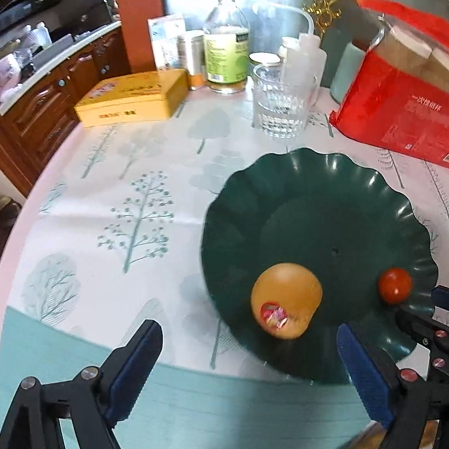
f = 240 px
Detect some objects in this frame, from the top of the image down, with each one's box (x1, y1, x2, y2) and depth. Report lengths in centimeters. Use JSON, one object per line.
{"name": "white plastic bottle", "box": [283, 33, 327, 105], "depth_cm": 27.3}
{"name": "clear glass cup", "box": [253, 64, 317, 138], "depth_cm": 26.8}
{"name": "yellow box", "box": [75, 69, 188, 127], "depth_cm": 27.6}
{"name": "dark green scalloped plate", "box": [201, 148, 438, 383], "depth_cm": 24.4}
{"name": "yellow pear", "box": [251, 263, 322, 340], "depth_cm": 16.1}
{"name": "orange cherry tomato", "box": [378, 267, 413, 305], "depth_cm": 19.3}

